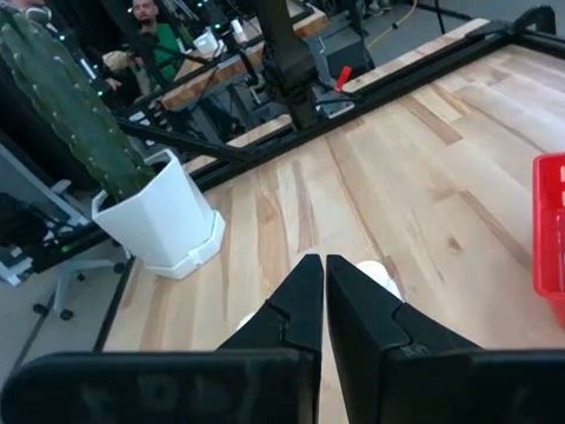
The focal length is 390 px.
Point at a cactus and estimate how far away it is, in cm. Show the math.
Location: (50, 77)
Endpoints: (44, 117), (90, 84)
Span in pixels = sqrt((90 - 44)^2 + (117 - 84)^2) = 57 px
Physical span: about 6.3 cm
Depth = focal length * physical span / span in pixels = 390 * 6.3 / 57 = 43.1 cm
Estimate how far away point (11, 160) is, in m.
2.065
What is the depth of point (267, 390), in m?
0.034
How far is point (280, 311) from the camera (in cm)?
7.2
